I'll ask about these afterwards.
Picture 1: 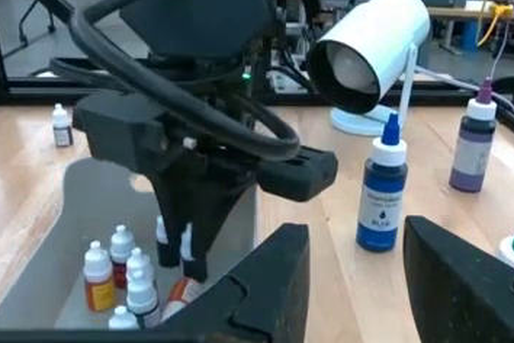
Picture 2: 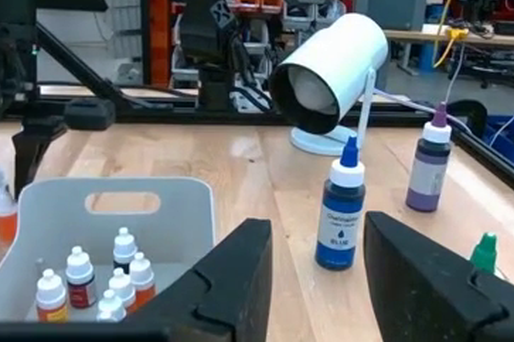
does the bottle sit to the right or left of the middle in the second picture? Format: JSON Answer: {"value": "right"}
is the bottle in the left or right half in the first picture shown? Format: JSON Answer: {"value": "right"}
